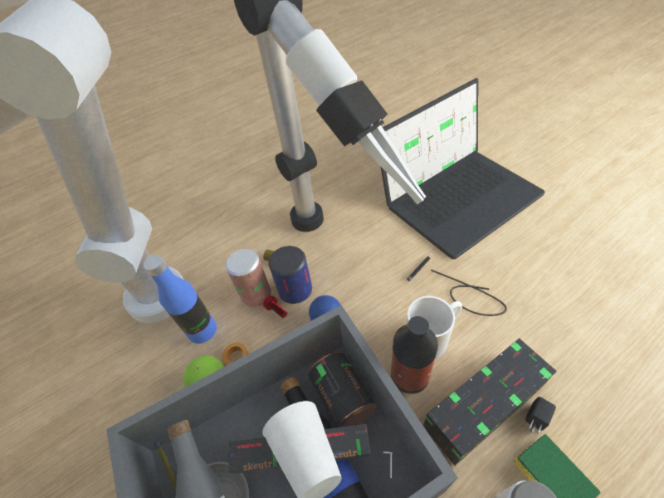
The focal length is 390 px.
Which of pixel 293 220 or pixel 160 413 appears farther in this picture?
pixel 293 220

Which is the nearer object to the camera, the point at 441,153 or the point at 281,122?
the point at 281,122

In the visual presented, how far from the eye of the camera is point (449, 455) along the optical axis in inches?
23.86

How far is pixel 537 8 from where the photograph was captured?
1.638 m

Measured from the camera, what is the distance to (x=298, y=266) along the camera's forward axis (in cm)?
74.8

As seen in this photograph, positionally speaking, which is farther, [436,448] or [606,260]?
[606,260]

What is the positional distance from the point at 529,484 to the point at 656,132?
3.485 feet

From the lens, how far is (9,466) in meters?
0.668

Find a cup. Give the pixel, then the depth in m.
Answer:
[303, 450], 0.514 m

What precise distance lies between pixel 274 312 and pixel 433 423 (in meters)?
0.378

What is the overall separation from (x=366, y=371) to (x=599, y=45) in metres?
1.495

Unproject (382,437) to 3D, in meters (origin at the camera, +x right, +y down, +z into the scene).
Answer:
(0.083, 0.311, 0.643)

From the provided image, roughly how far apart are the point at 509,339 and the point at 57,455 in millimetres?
829

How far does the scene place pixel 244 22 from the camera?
51.4 centimetres

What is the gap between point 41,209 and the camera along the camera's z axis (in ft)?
3.588

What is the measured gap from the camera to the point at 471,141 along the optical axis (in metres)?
1.033

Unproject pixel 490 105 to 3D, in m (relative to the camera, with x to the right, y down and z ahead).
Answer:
(0.497, -0.447, 1.221)

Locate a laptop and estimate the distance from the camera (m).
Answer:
[452,175], 1.016 m

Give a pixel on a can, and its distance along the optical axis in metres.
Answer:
[290,274], 0.742 metres

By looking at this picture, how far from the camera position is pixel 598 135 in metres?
1.085
